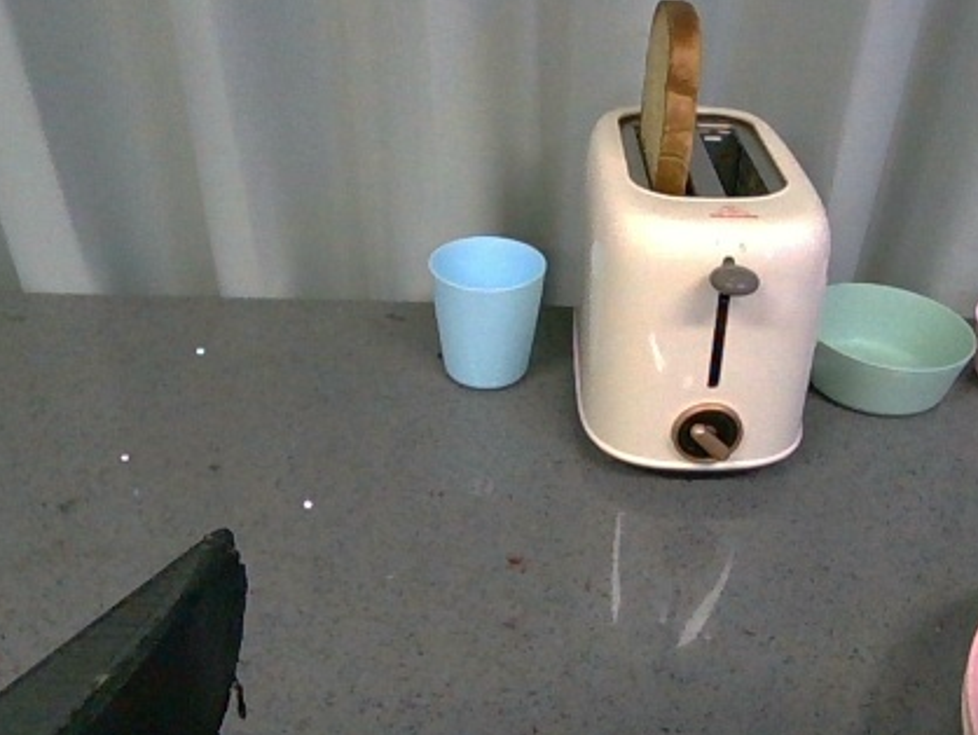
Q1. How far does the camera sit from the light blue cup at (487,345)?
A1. About 62.3 cm

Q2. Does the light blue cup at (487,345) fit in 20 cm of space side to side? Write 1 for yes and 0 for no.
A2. 1

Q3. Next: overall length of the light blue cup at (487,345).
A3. About 10.6 cm

